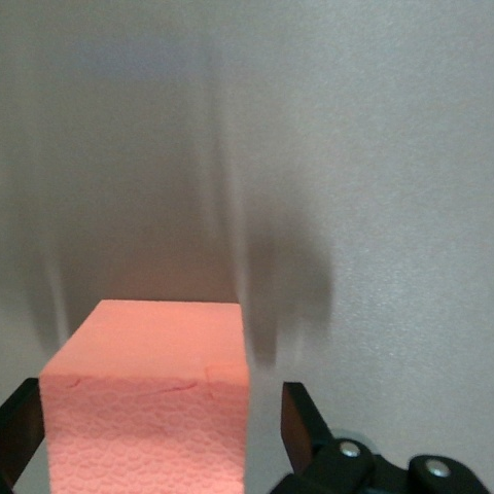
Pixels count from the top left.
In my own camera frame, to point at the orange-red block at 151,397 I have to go up.
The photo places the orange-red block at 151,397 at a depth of 10.9 cm.
